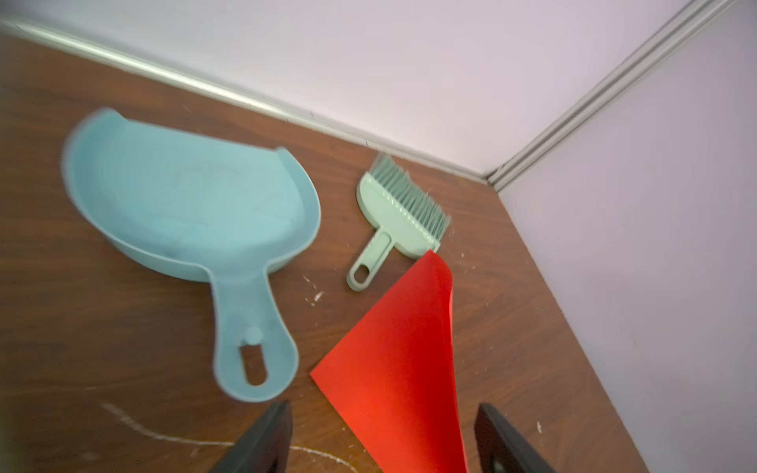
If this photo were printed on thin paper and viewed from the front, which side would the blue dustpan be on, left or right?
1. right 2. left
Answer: 2
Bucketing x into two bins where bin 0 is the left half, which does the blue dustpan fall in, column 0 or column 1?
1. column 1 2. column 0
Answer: 2
